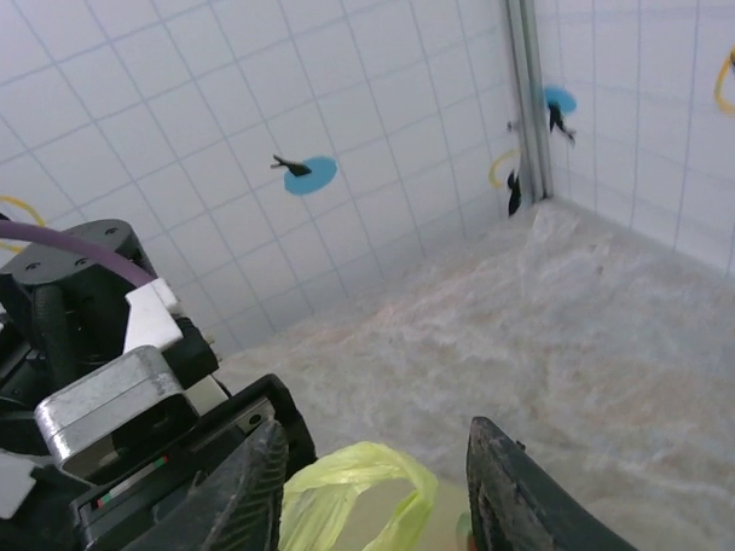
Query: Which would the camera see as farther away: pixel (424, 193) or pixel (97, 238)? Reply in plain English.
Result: Pixel (424, 193), it's more distant.
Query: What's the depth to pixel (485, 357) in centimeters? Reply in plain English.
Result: That's 57.6 centimetres.
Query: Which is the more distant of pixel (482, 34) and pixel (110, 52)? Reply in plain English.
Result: Pixel (482, 34) is further away.
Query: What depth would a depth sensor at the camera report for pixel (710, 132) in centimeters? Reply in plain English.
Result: Approximately 52.0 centimetres.
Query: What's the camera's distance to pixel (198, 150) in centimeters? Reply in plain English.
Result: It's about 63.8 centimetres away.
